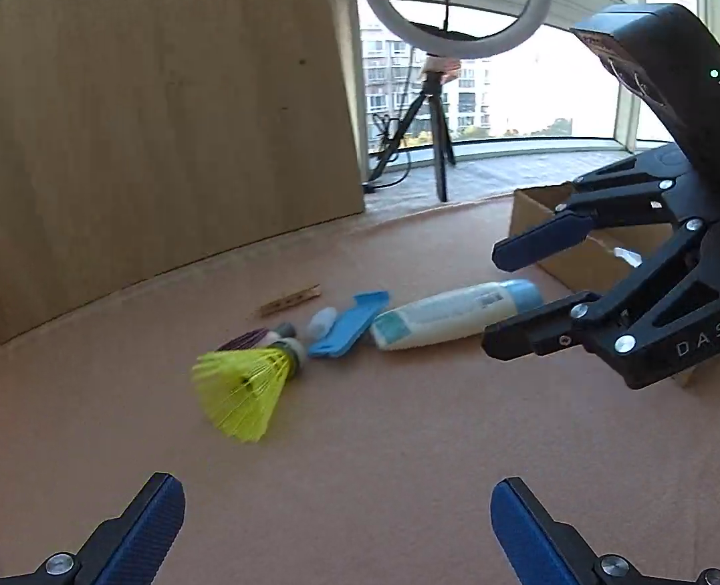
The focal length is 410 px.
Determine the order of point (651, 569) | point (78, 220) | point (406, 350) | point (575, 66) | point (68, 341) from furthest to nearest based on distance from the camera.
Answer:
point (575, 66) → point (78, 220) → point (68, 341) → point (406, 350) → point (651, 569)

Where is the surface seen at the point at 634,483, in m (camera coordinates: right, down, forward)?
(0.182, 0.114, 0.202)

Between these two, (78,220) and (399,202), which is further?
(399,202)

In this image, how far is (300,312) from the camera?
366 mm

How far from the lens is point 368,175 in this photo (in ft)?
2.14

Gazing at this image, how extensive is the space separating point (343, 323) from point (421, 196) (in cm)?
32.7

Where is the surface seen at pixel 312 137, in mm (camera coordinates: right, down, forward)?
(-56, -195, 486)

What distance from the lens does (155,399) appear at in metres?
0.28

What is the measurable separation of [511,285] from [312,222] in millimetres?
276

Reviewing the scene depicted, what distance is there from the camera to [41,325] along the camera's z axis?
387mm

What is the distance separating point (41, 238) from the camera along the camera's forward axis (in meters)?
0.37

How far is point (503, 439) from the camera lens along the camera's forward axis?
9.56 inches

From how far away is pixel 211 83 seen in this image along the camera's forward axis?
40.9cm

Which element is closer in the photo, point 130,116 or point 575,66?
point 130,116

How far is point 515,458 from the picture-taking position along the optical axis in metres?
0.23

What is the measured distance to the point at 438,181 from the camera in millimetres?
574

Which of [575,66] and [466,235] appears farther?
[575,66]

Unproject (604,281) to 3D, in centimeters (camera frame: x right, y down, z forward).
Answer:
(21.8, -1.8, 32.3)

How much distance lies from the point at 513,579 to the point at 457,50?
1.992 ft

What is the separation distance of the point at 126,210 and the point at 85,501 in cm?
32.1

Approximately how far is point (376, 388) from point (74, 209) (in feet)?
1.26

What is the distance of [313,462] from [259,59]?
0.44m

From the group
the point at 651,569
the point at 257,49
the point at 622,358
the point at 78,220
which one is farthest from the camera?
the point at 257,49
